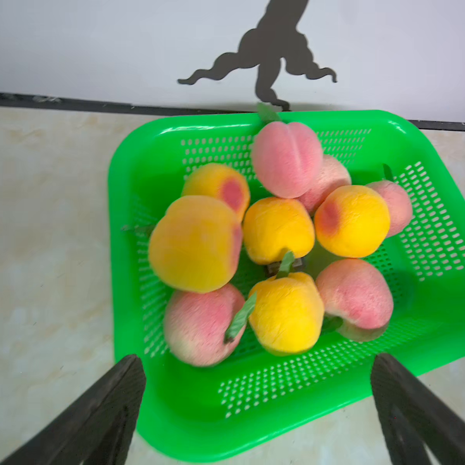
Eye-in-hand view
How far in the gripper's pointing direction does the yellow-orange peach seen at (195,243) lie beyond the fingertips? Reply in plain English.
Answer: Depth-wise, along the approach, the yellow-orange peach seen at (195,243) lies in front of the fingers by 0.096m.
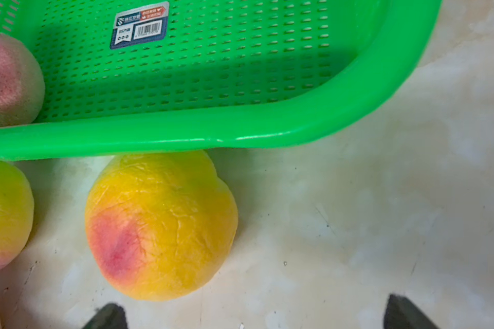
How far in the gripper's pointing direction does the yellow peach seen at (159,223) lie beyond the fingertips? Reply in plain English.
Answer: Depth-wise, along the approach, the yellow peach seen at (159,223) lies in front of the fingers by 0.061m.
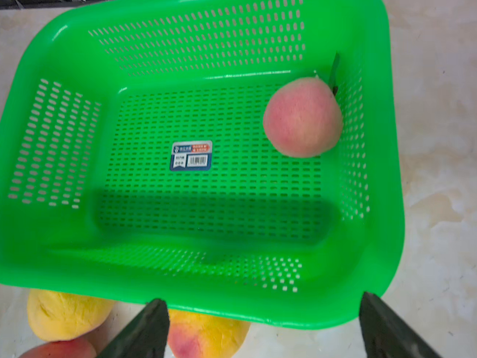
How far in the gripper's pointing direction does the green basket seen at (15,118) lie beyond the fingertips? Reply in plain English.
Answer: Depth-wise, along the approach, the green basket seen at (15,118) lies in front of the fingers by 0.192m.
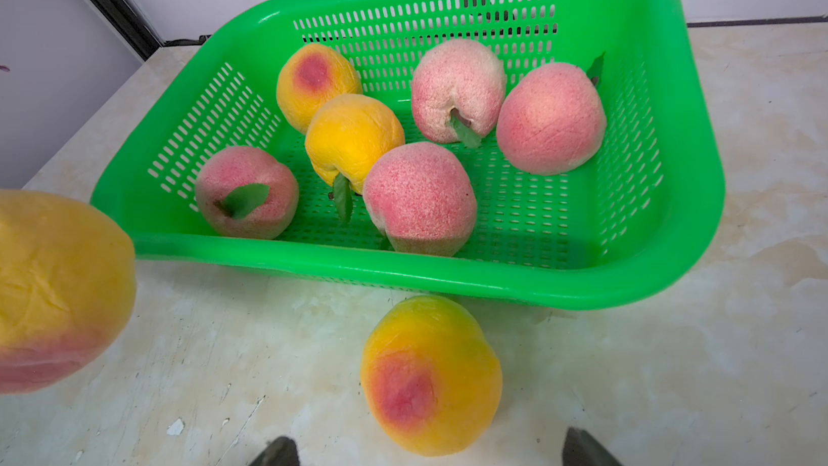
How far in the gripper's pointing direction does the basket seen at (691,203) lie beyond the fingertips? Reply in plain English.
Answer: Depth-wise, along the approach, the basket seen at (691,203) lies in front of the fingers by 0.079m.
